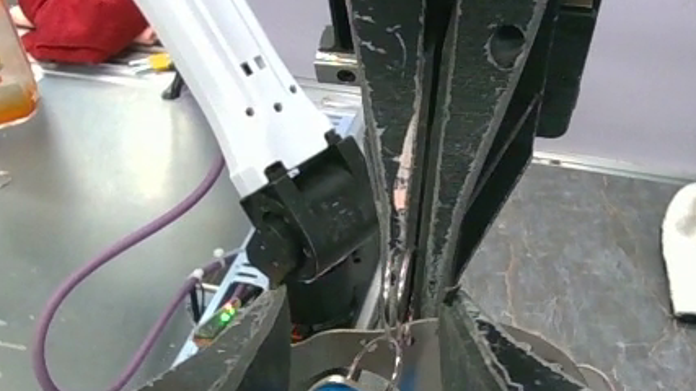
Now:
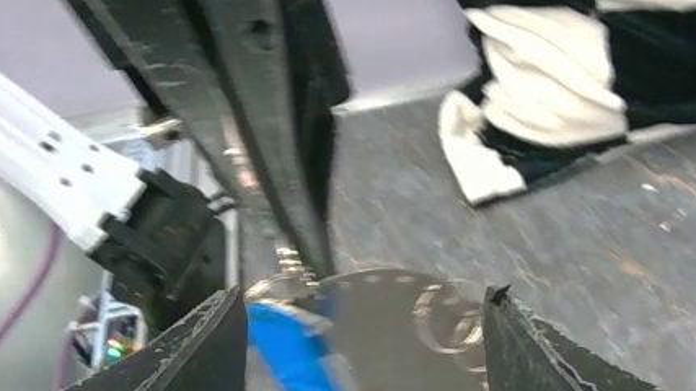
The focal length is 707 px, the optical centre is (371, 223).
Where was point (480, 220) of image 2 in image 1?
[680, 338]
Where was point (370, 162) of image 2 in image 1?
[570, 226]
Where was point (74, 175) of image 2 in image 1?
[261, 107]
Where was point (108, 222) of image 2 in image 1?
[276, 170]
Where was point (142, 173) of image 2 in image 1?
[332, 135]
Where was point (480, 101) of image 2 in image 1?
out of view
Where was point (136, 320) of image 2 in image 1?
[260, 293]
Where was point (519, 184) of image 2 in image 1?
out of view
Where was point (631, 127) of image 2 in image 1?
out of view
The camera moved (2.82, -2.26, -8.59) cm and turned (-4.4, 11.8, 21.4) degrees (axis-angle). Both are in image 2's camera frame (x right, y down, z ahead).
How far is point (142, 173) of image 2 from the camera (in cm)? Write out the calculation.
Same point in image 1: (332, 135)
Lens distortion: small
Without the rotation = (332, 135) rotated by (4.4, -11.8, -21.4) degrees = (142, 125)
Shift in y = 125 - 173 = -48 px
Pixels from centre = 125 - 223 = -98 px
Depth = (focal length * move down - pixels from centre * move ahead) / shift = (707 * (-2.26) - (-98) * (-8.59)) / (-48) = (-1597.82 - 841.82) / (-48) = -2439.64 / (-48) = 50.8 cm
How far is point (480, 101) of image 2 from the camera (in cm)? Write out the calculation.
Same point in image 1: out of view, so can't triangulate
Depth ≈ 70.2 cm
